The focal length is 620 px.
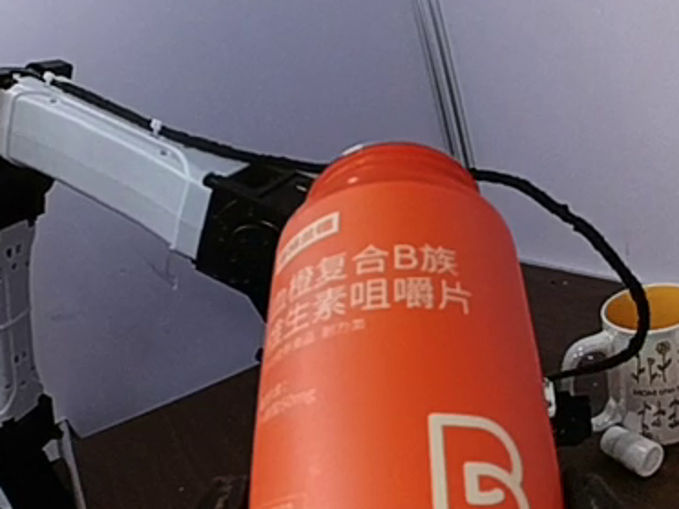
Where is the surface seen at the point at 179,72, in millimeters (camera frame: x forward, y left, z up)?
(795, 219, 241)

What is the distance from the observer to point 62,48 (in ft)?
2.335

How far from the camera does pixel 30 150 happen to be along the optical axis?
0.389 meters

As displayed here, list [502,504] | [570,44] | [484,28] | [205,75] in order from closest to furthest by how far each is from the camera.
1. [502,504]
2. [570,44]
3. [205,75]
4. [484,28]

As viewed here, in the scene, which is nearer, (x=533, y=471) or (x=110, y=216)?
(x=533, y=471)

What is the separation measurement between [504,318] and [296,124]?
82.1 centimetres

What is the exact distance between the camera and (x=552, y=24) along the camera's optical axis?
2.504ft

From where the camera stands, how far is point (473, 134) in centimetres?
99.9

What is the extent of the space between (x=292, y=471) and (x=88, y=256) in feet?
2.523

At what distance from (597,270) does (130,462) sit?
26.65 inches

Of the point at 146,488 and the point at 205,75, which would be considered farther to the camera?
the point at 205,75

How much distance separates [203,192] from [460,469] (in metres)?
0.291

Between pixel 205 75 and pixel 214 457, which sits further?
pixel 205 75

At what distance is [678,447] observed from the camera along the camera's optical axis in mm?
452

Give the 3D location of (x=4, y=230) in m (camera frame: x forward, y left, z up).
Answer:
(0.443, 0.265, 0.012)

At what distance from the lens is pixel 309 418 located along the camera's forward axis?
8.9 cm

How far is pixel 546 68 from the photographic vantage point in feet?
2.637

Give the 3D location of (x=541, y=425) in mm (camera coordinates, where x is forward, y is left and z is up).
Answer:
(92, -31, -28)

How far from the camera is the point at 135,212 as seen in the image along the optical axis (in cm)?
37.2

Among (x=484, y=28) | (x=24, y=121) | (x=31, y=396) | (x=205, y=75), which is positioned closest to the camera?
(x=24, y=121)

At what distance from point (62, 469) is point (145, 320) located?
0.241 meters

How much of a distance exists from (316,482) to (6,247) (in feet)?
1.498

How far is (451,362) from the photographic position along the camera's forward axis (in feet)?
0.298
